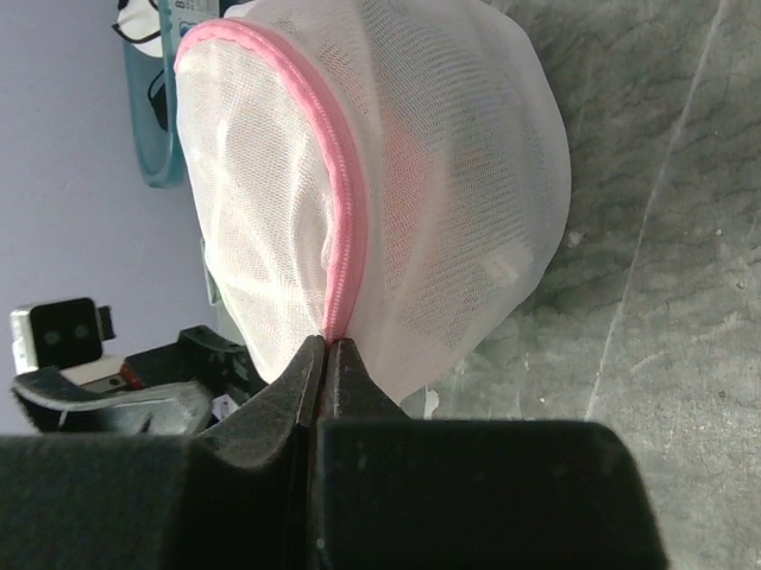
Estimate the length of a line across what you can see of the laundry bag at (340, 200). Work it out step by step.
Real size ≈ 14.1 cm
Edges: (195, 200), (568, 200)
Apparent size = 568 - 195 = 373 px
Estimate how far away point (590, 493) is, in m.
0.03
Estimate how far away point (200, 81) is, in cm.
16.5
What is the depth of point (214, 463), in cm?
3.8
